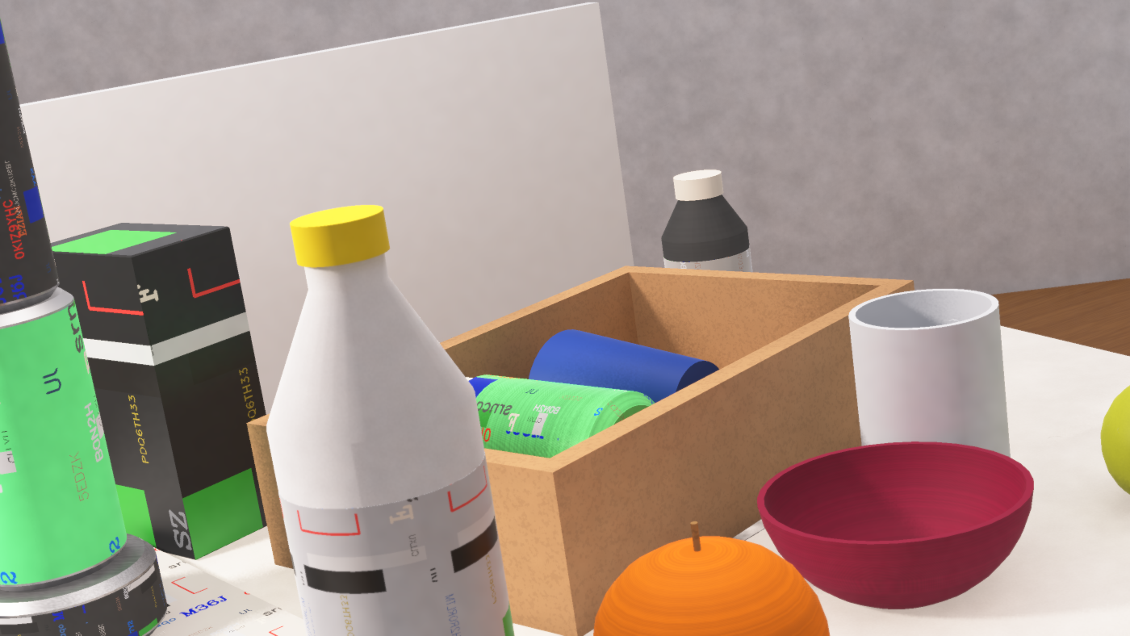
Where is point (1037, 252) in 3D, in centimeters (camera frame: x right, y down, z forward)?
(94.9, -13.2, 331.9)

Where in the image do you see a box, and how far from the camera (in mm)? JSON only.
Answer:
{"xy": [170, 378], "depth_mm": 828}

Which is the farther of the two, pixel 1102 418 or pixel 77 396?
pixel 1102 418

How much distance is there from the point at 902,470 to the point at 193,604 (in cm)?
33.2

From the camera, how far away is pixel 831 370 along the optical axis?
834 millimetres

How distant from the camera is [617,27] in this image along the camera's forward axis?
325.8 cm

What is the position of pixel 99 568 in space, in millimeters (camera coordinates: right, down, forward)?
(-205, 110, 728)

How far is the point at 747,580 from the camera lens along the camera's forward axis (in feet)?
1.82

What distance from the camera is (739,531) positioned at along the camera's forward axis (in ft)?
2.56

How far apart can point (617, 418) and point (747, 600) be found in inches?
9.43

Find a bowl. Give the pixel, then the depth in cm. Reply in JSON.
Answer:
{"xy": [894, 510], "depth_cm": 74.0}

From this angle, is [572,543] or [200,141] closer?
[572,543]

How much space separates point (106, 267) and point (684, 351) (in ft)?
1.14

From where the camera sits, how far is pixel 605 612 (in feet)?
1.87

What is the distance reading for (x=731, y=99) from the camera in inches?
129.14

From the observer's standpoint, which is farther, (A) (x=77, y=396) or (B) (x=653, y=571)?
(A) (x=77, y=396)

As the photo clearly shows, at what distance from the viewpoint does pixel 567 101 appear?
1438 mm

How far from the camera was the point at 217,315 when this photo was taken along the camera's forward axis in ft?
2.78

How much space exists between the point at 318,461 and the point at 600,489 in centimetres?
21.0
